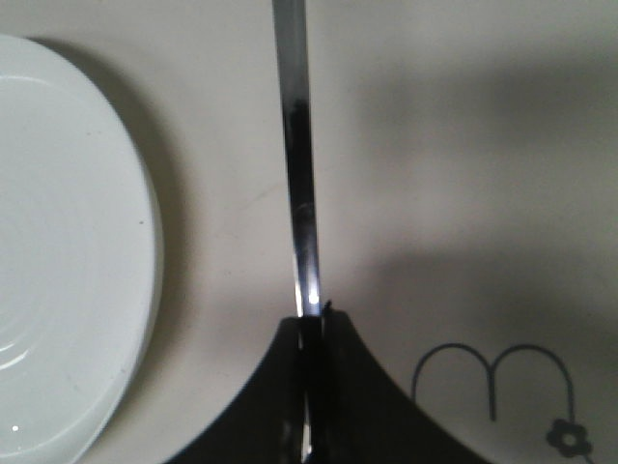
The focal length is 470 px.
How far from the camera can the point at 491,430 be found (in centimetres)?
15.1

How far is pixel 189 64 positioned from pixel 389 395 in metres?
0.15

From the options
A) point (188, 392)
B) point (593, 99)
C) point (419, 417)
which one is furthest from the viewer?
point (188, 392)

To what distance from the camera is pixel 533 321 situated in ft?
0.49

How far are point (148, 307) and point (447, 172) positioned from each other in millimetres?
113

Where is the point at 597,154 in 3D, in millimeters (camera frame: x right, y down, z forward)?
(91, -21, 150)

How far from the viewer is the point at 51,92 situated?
19.6 centimetres

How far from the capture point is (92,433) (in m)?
0.18

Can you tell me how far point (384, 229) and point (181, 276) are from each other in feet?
0.26

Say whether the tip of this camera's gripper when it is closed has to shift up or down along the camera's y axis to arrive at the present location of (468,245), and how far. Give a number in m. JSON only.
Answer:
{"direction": "up", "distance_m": 0.024}

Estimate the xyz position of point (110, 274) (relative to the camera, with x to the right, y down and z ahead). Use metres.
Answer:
(-0.076, 0.021, 0.185)

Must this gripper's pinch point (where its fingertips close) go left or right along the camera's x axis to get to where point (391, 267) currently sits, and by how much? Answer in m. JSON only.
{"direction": "right", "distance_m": 0.026}

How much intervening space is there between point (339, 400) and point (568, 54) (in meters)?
0.14

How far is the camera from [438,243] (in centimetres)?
15.9

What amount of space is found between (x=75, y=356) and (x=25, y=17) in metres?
0.14

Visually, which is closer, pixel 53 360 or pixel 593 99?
pixel 593 99

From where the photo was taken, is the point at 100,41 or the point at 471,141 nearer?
the point at 471,141

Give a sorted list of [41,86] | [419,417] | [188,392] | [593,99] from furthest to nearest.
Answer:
[41,86] → [188,392] → [593,99] → [419,417]

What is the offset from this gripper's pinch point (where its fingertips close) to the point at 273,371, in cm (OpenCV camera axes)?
(-0.9, -0.5, -3.0)

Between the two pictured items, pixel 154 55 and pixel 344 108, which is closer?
pixel 344 108

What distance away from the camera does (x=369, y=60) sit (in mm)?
170

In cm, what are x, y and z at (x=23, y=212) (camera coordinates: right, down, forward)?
(-11.7, -0.4, 19.8)

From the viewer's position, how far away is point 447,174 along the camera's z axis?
0.526 ft

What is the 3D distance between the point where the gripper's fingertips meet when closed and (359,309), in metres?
0.05

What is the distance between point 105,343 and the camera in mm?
183

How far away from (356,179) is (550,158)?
62 mm

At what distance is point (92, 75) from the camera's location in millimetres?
197
